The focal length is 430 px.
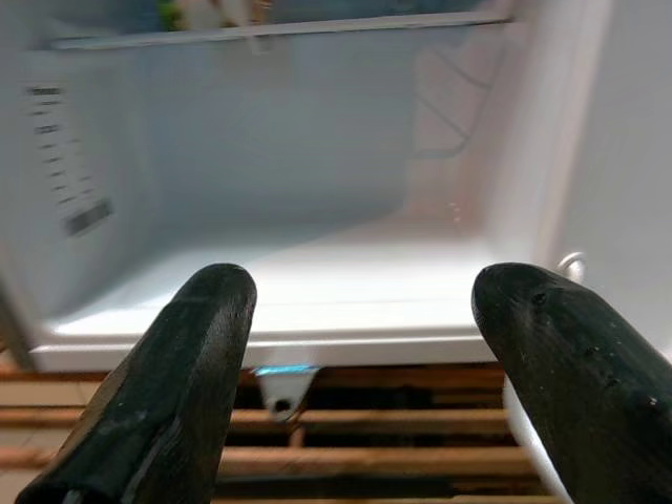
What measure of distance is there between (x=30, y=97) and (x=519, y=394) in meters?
0.355

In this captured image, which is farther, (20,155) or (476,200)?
(476,200)

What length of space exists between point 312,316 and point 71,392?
0.614 feet

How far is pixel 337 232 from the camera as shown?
1.348ft

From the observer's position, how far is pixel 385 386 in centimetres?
29.6

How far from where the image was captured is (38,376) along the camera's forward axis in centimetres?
31.8

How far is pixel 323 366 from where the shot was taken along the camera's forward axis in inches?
11.70

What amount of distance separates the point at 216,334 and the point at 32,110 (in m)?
0.318

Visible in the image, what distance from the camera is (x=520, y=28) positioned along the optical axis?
0.923ft

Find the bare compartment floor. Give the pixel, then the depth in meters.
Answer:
[315, 284], 0.341 meters

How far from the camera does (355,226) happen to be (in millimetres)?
419

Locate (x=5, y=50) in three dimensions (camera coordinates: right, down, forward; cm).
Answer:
(-21.7, -12.9, 27.8)

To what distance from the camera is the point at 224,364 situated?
7.5cm

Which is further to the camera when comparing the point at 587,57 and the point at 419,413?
the point at 419,413

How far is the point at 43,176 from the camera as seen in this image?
0.305m

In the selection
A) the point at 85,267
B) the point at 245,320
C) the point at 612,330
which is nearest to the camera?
the point at 612,330

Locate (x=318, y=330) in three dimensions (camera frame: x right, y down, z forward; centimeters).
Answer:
(-1.2, 5.8, 29.2)

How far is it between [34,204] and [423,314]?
286mm
